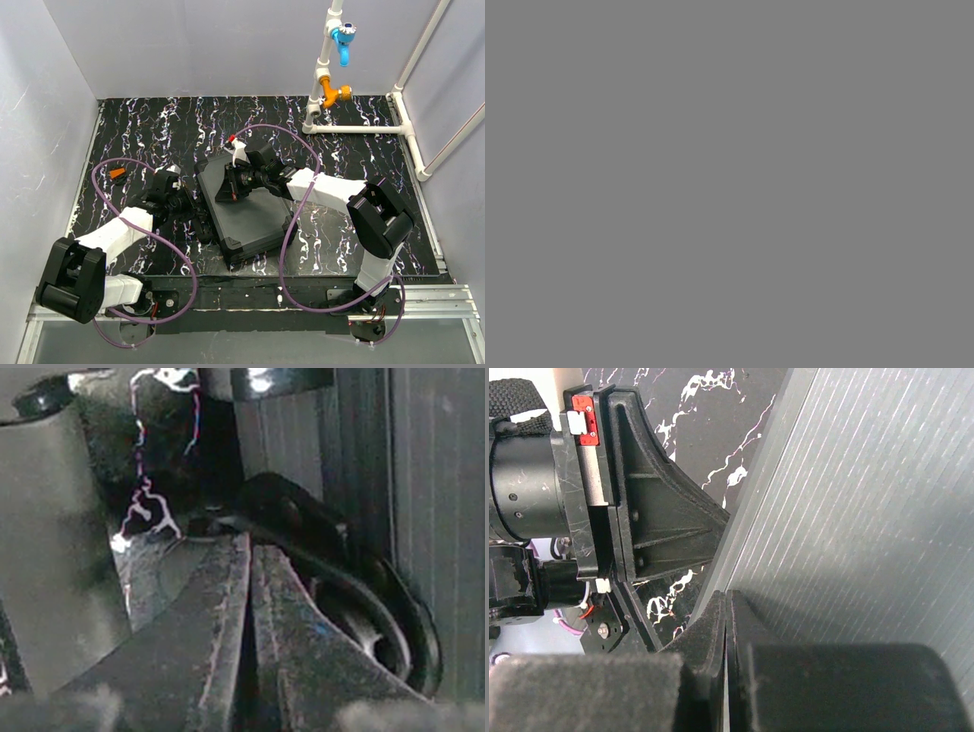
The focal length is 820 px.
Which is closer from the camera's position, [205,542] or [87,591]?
[87,591]

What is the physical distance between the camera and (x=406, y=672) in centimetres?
14.0

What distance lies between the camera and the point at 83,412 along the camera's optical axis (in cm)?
16.0

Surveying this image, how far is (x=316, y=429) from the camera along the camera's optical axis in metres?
0.141

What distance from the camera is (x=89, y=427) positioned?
6.40 inches

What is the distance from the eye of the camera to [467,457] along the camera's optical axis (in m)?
0.109

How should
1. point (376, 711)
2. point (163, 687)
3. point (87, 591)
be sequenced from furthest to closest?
point (87, 591) → point (163, 687) → point (376, 711)

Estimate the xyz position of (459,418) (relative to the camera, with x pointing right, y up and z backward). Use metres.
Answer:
(0.029, 0.018, -0.107)

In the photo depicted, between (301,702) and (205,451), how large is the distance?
0.360ft

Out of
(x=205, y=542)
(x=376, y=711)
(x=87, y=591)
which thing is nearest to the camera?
(x=376, y=711)

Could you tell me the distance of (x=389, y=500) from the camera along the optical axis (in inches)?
5.09

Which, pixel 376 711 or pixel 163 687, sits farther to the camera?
pixel 163 687

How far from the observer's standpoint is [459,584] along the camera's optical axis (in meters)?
0.124

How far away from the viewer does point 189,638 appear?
0.318 feet

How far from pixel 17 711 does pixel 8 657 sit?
134 millimetres

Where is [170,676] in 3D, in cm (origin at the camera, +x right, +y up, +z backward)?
(-0.7, -1.3, -8.5)

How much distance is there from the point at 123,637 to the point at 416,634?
0.058 meters

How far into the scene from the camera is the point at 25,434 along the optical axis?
0.433ft

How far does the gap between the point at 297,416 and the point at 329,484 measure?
0.013 metres

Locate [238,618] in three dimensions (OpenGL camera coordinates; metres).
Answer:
(0.000, -0.009, -0.109)

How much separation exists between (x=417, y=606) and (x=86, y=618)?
0.062 m

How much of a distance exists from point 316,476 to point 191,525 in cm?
4.6

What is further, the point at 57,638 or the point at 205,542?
the point at 205,542
